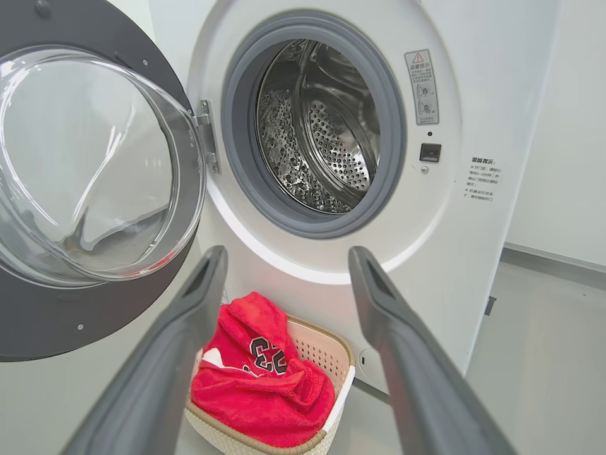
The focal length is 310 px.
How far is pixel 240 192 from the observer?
61.0 cm

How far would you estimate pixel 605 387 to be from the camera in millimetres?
618

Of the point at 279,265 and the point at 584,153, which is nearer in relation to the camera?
the point at 279,265

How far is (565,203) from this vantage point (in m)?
0.840

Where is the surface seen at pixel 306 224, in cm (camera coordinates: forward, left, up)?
(54.6, -0.5, 0.7)

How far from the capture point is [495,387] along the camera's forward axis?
0.623 m

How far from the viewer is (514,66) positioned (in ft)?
1.029

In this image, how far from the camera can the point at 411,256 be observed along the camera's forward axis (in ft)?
1.443

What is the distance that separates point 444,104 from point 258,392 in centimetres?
51.1

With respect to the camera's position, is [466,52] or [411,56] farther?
[411,56]

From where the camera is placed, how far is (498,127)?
338mm

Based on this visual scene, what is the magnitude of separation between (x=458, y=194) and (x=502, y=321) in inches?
23.21

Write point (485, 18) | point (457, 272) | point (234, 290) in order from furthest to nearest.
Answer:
point (234, 290) → point (457, 272) → point (485, 18)

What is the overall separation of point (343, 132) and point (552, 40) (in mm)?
579

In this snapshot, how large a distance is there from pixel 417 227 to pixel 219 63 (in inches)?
16.12

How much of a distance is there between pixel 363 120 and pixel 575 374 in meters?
0.720

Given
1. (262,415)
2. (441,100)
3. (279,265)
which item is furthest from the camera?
(279,265)

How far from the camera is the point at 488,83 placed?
12.93 inches

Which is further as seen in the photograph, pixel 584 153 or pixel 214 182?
pixel 584 153

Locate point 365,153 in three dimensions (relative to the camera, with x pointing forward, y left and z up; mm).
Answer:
(818, -157, 187)

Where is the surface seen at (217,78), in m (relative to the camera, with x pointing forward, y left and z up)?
(0.536, 0.146, 0.254)

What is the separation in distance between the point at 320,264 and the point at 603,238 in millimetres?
775

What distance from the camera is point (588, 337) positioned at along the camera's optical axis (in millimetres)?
741
